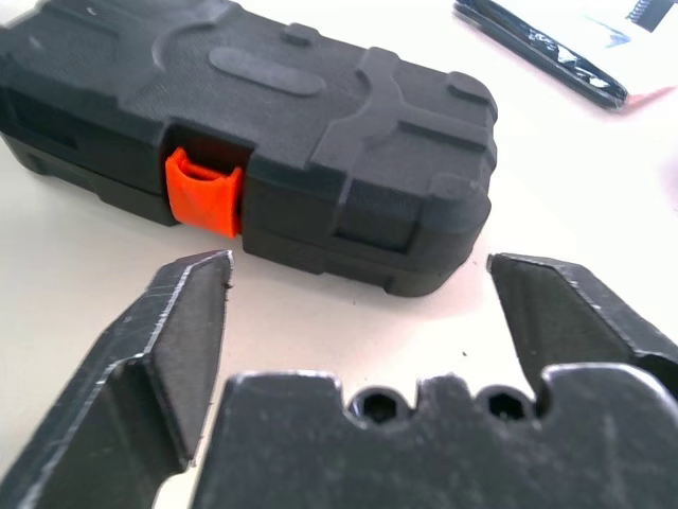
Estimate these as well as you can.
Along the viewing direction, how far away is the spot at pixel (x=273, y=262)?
approx. 20.4 cm
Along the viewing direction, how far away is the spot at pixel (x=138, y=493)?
approx. 6.3 cm
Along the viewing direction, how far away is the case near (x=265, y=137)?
approx. 16.8 cm
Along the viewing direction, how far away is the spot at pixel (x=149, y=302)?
approx. 6.9 cm
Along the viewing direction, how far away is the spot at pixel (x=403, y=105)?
approx. 20.4 cm
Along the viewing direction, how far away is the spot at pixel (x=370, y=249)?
approx. 17.9 cm
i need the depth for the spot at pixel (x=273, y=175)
approx. 16.1 cm
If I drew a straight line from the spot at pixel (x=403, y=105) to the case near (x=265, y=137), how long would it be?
approx. 7.5 cm
